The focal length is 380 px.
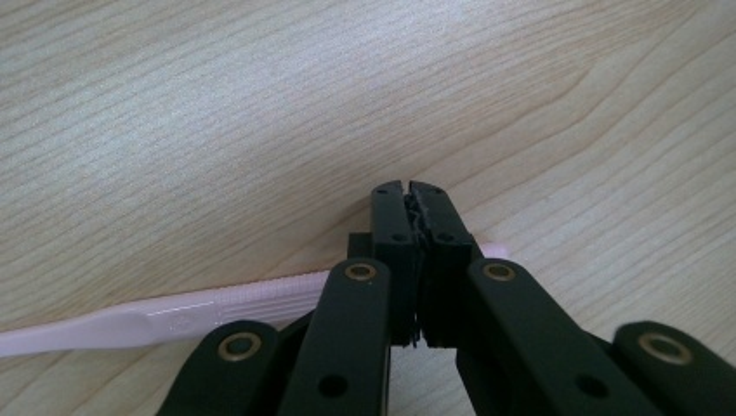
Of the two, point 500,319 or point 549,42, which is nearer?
point 500,319

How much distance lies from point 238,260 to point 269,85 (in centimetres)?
5.0

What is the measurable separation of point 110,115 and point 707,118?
0.602ft

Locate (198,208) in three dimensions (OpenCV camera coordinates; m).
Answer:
(-0.047, 0.000, 0.103)

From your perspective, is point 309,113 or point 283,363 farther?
point 309,113

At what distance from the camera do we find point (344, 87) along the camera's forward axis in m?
0.11

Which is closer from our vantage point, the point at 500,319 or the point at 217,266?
the point at 500,319

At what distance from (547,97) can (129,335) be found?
0.14 m

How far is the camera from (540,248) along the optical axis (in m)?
0.12

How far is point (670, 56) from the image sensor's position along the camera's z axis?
0.12 meters

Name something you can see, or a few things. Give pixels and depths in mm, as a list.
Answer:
- thin pink plastic spoon (157,314): 105 mm

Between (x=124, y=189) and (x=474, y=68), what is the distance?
10.4 centimetres

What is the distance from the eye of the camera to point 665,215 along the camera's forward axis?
0.13 m

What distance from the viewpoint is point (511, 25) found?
0.11 meters

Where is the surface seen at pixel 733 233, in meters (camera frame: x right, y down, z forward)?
(0.130, 0.009, 0.133)

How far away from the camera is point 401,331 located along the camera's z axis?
0.268 ft

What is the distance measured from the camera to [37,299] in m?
0.10

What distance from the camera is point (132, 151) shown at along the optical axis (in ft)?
0.32
